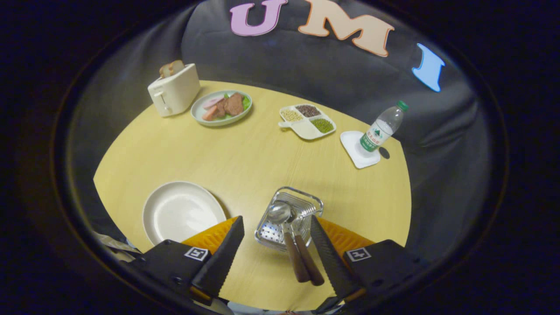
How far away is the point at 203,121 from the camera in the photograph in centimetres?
35.3

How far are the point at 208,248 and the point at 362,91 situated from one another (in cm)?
63.7

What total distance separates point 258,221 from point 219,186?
120 mm

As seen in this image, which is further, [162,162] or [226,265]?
[162,162]

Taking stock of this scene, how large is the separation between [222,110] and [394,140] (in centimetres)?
67.0

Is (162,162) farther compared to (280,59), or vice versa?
(280,59)

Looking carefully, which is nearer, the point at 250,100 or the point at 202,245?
the point at 202,245

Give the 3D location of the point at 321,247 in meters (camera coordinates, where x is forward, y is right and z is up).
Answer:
(0.093, 0.031, -0.077)

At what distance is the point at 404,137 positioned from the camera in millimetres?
474

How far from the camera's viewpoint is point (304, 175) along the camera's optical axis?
1.103 ft

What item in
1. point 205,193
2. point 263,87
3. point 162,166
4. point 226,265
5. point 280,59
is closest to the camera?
point 226,265

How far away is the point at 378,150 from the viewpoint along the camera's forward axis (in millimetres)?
412

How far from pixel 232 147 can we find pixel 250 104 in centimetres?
18.9

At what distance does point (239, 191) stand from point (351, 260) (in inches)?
10.74

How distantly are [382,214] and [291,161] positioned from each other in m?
0.303

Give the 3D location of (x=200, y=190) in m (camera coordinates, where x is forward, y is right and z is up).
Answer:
(0.253, -0.167, -0.064)

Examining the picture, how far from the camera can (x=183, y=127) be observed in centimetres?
36.5

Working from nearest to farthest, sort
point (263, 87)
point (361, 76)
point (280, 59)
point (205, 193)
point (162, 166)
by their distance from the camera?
point (205, 193), point (162, 166), point (361, 76), point (280, 59), point (263, 87)

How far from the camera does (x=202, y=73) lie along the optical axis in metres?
0.568

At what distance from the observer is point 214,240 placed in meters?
0.083

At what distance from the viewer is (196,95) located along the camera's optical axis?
0.475 meters

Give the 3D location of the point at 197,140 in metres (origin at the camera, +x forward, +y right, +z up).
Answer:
(0.347, -0.238, 0.072)

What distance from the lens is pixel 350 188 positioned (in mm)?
329
